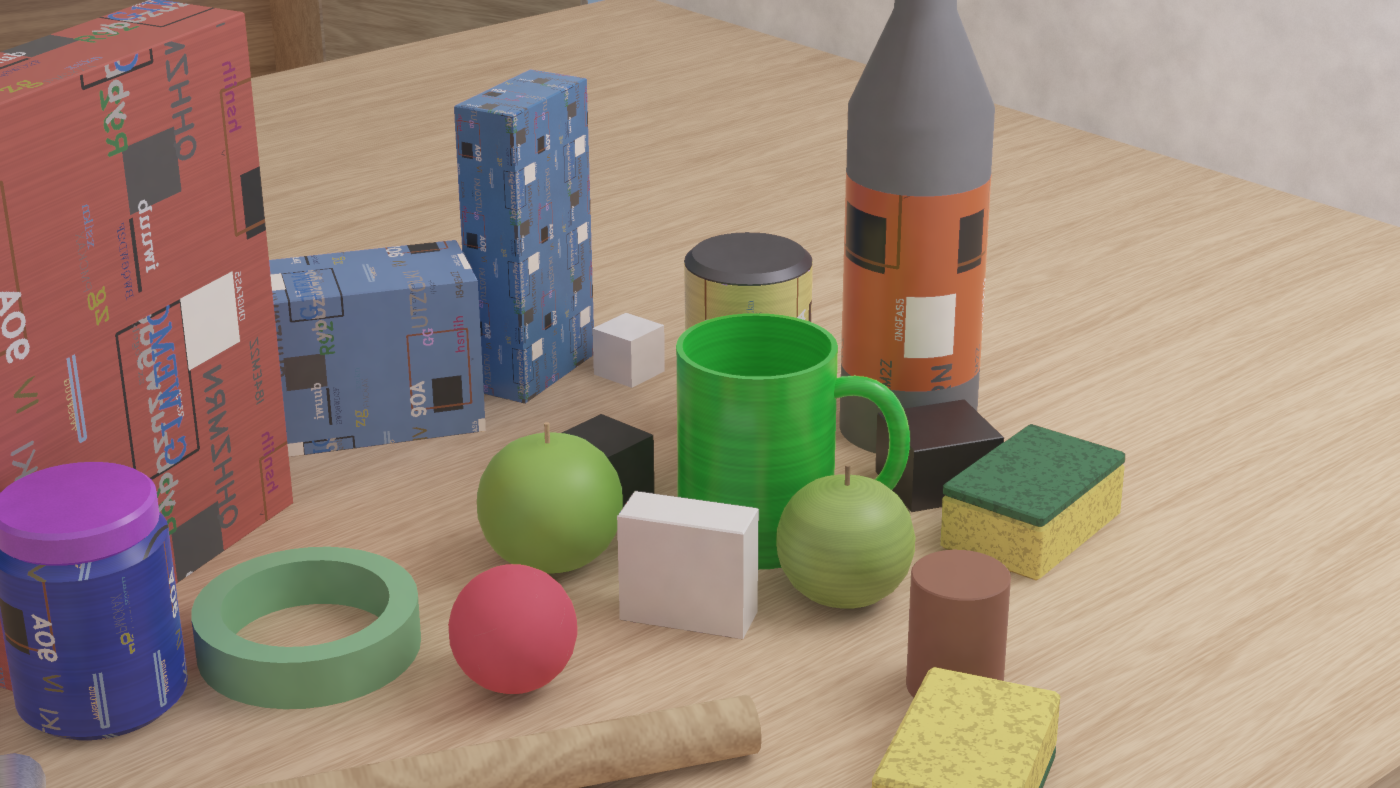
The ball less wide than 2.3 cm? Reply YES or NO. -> NO
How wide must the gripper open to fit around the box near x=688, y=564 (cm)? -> ~7 cm
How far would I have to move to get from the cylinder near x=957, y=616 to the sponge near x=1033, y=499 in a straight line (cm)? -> ~14 cm
